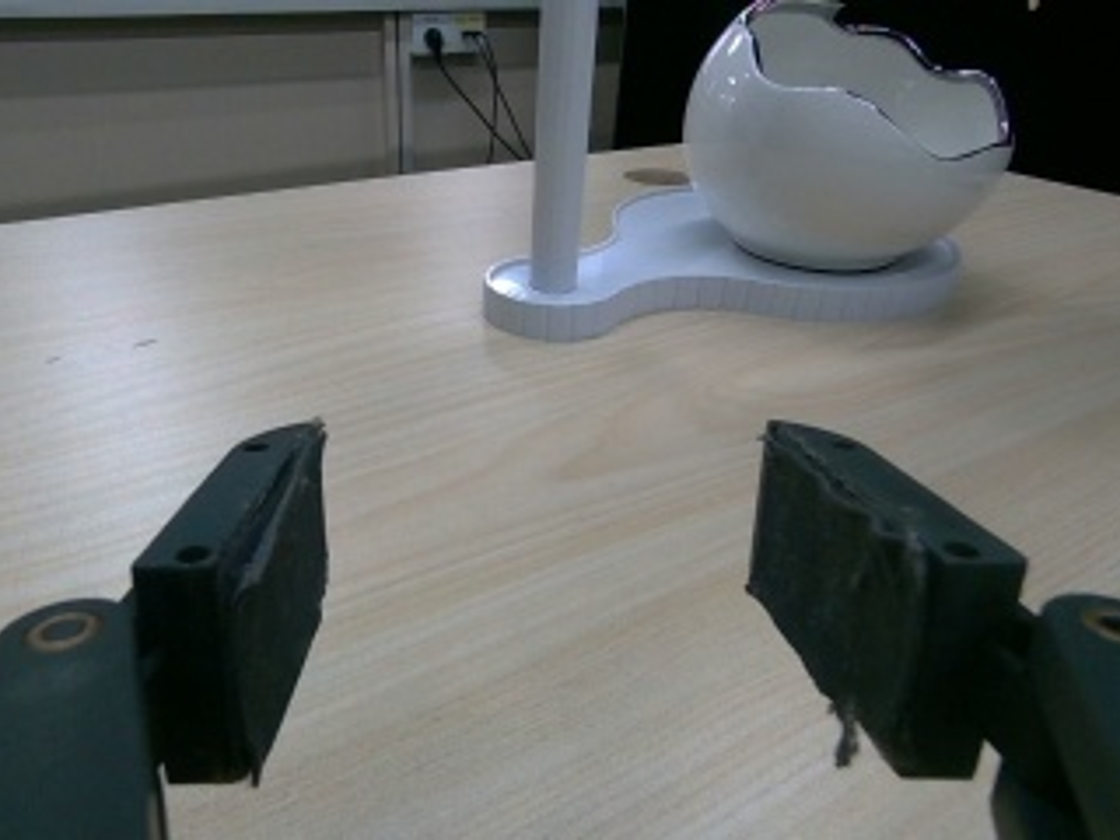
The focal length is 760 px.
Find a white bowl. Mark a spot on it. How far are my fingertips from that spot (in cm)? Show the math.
Where the fingertips would meet: at (547, 470), depth ≈ 11.4 cm
White bowl: at (845, 141), depth ≈ 28.4 cm
Ahead = object depth − fingertip depth = 28.4 − 11.4 = 17.0 cm
Right of the fingertips ≈ 12.7 cm
Down from the fingertips ≈ -11.2 cm
Distance = √(ahead² + right² + down²) = √(17.0² + 12.7² + (-11.2)²) = 24.0 cm
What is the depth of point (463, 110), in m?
1.598
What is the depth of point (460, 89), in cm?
157.0
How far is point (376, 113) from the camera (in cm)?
152.1
